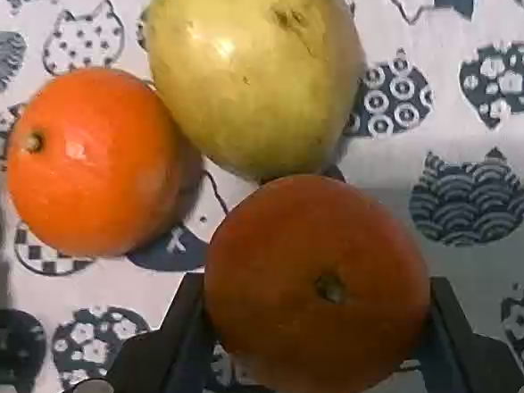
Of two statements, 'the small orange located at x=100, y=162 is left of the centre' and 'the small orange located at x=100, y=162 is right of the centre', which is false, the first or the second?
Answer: The second
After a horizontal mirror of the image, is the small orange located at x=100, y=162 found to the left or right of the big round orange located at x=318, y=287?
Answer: Right
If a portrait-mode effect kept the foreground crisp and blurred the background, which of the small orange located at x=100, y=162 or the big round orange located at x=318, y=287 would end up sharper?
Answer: The big round orange
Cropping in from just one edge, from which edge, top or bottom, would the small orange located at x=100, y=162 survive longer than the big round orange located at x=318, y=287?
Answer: Bottom
